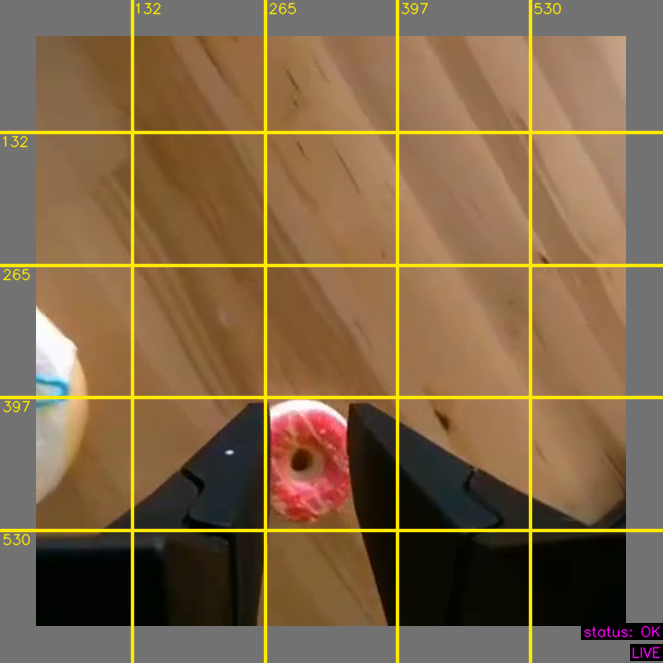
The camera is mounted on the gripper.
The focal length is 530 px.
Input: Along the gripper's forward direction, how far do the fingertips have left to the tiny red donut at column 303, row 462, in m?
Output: 0.085 m.
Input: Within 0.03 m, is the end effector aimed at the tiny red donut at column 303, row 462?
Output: No.
